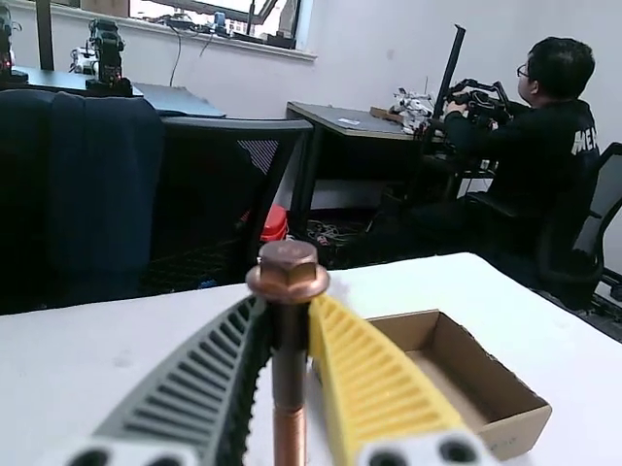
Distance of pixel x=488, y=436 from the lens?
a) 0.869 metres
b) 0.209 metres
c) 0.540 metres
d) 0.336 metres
d
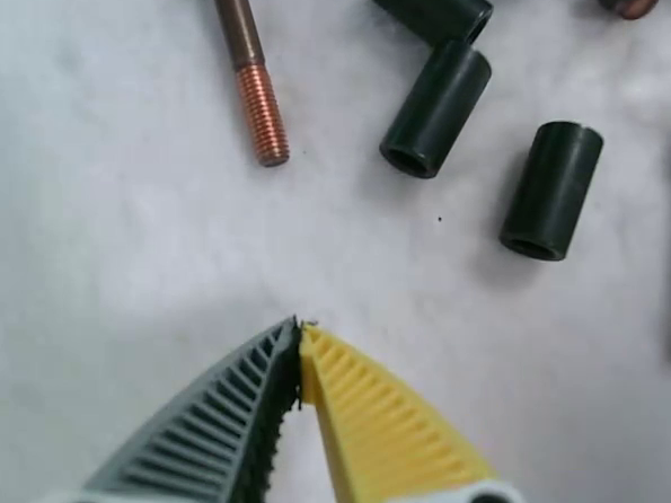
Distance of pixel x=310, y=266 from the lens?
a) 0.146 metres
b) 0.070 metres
a
